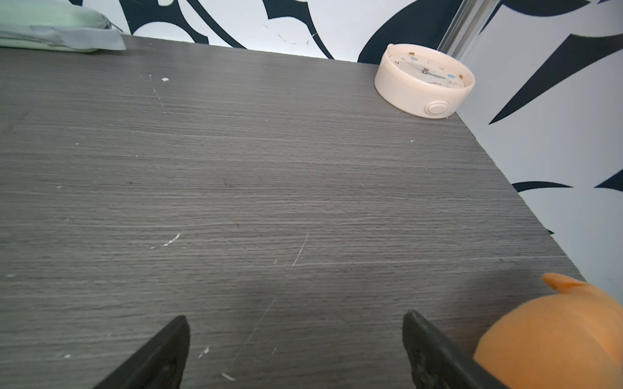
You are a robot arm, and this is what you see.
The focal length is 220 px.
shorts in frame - False.
